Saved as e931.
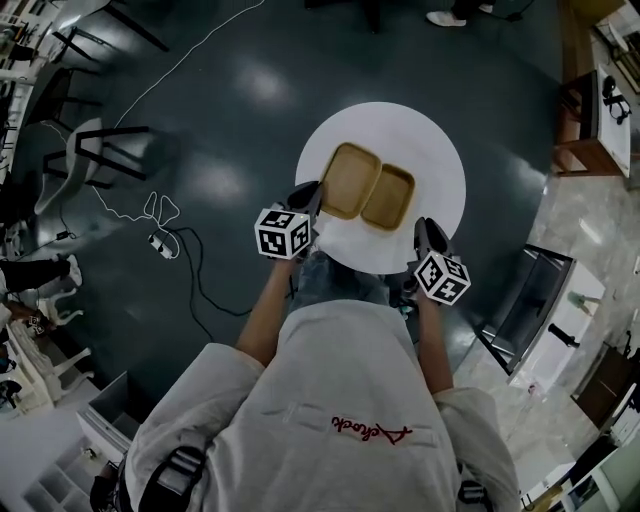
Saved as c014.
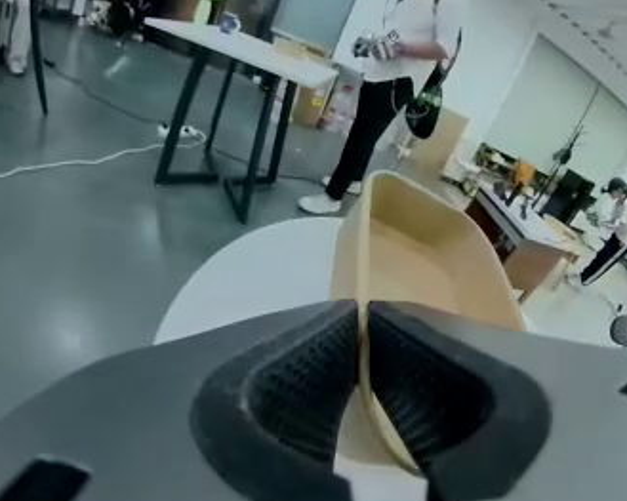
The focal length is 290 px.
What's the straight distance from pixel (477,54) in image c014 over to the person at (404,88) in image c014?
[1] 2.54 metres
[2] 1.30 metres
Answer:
[1]
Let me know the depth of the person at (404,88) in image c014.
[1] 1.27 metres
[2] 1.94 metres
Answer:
[1]
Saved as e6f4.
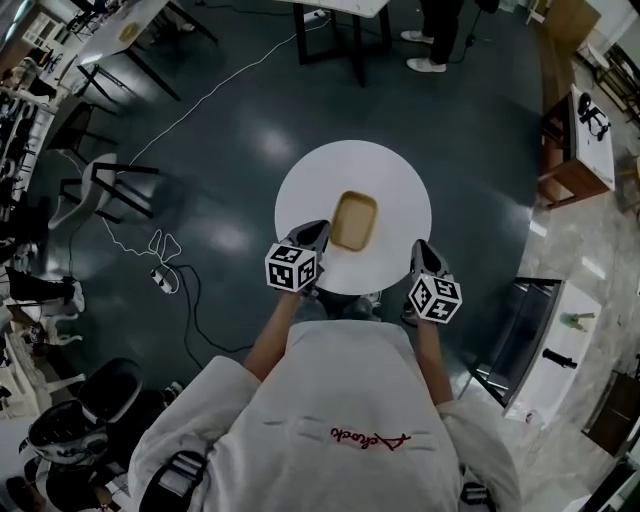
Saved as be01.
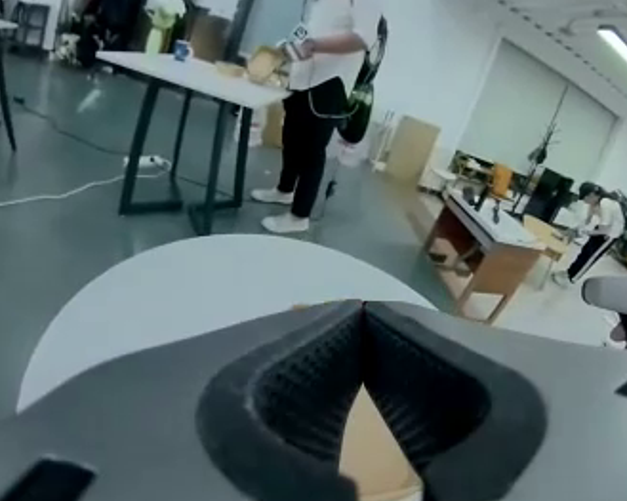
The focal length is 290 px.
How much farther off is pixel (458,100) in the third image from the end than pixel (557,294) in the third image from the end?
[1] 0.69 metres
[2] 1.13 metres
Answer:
[1]
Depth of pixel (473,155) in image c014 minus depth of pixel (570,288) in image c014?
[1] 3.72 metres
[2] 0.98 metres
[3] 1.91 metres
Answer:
[2]
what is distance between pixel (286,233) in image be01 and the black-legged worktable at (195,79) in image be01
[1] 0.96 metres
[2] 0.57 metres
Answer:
[1]
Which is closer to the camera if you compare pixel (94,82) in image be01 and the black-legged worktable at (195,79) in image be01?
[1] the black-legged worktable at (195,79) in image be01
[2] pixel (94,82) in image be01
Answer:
[1]
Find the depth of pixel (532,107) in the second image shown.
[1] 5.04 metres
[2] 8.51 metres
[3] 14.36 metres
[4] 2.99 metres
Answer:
[4]
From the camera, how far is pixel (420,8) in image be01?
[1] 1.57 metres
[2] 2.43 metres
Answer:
[2]
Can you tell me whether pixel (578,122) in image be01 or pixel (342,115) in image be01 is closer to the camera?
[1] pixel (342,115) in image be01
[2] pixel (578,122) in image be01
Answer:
[1]
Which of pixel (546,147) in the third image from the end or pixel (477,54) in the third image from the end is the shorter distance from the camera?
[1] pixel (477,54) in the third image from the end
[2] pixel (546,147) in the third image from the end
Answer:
[1]
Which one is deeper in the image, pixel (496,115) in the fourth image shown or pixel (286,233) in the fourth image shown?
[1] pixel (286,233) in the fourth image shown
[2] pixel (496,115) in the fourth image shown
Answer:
[2]
